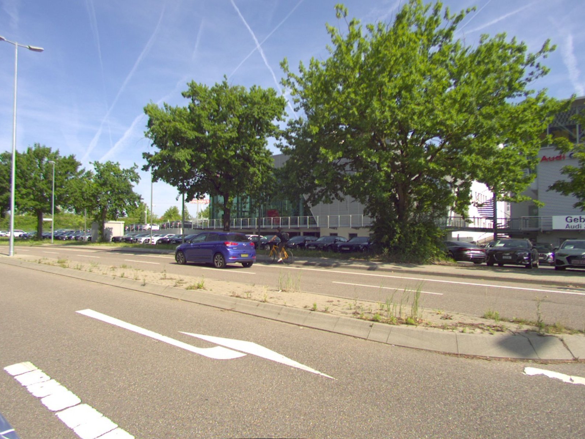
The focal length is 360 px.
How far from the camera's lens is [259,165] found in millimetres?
25558

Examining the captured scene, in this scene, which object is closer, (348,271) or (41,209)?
(348,271)

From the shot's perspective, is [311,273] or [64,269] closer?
[64,269]

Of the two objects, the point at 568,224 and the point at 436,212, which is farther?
the point at 568,224

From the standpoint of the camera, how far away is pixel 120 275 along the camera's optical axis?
903 centimetres

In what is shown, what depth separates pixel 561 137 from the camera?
1408cm

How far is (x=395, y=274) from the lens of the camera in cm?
1404

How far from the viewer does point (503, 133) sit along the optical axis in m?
15.7

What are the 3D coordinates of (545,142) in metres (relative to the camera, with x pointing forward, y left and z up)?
(14.10, -9.25, 2.76)

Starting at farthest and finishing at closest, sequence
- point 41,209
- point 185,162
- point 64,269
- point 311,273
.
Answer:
point 41,209 → point 185,162 → point 311,273 → point 64,269

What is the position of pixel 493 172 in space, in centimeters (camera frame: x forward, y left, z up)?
(1525, -801, 185)

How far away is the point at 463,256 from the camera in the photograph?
22.1 meters

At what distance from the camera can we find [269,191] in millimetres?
24016

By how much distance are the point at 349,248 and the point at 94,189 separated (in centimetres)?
2735

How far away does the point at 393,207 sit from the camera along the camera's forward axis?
1919 centimetres

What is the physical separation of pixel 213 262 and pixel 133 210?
28103mm

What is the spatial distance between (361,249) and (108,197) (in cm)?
2715

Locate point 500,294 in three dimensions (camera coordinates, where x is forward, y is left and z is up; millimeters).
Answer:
(9210, -5012, -1759)

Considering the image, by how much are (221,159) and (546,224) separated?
85.8 ft

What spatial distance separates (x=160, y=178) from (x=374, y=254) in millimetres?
13501

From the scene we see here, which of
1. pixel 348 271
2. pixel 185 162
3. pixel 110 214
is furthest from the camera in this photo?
pixel 110 214

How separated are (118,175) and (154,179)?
18.5 m

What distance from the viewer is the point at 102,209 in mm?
35664
